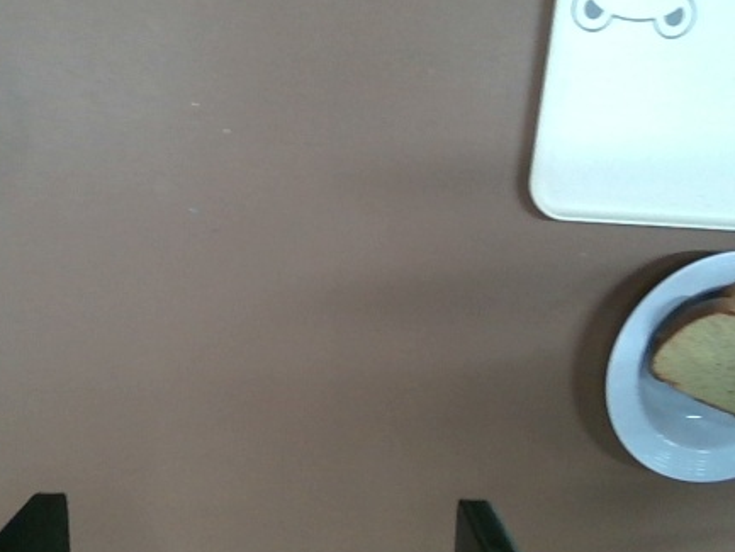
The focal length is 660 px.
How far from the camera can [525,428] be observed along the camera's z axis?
63.4 cm

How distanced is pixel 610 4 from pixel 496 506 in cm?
46.0

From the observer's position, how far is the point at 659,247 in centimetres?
61.5

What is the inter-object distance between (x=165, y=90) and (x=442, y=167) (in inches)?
9.28

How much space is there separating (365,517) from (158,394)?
23.0 centimetres

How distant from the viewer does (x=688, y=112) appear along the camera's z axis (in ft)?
1.926

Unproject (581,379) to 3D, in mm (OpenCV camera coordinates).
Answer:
(198, 97, 632)

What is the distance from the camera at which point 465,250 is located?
58.5cm

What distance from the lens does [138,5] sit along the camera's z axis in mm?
497

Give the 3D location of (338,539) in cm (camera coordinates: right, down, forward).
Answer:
(-2.9, 25.4, 63.0)

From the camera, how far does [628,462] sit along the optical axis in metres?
0.661

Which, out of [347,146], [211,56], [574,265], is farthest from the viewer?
[574,265]

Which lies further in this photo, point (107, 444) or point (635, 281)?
point (635, 281)

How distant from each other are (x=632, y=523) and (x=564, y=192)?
1.135ft

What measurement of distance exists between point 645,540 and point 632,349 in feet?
0.739

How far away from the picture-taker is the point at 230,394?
58.0cm

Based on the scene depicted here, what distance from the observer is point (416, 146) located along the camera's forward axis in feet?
1.829

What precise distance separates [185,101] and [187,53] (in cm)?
3.7

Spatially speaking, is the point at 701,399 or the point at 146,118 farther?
the point at 701,399

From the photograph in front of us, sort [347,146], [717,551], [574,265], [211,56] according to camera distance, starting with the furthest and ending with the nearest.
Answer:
1. [717,551]
2. [574,265]
3. [347,146]
4. [211,56]

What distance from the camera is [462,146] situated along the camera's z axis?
22.20 inches

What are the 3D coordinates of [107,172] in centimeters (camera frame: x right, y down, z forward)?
(-21.2, -8.5, 52.1)

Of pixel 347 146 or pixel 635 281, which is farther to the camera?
pixel 635 281
